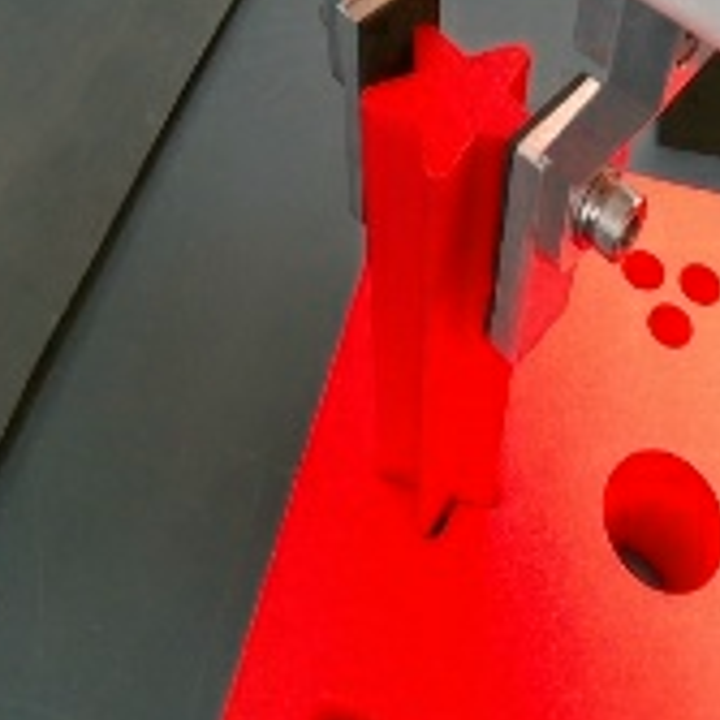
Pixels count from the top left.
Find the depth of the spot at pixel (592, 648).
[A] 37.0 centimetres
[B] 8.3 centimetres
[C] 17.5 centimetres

[C] 17.5 centimetres

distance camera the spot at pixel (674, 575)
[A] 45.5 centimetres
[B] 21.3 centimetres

[B] 21.3 centimetres

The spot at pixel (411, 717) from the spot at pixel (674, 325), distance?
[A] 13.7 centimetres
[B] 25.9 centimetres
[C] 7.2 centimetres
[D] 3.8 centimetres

[A] 13.7 centimetres

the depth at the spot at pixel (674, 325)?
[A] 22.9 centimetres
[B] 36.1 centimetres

[A] 22.9 centimetres

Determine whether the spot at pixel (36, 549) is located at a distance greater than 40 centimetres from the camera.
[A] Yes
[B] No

[B] No

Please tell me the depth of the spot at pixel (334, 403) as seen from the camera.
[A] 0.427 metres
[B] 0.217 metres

[B] 0.217 metres

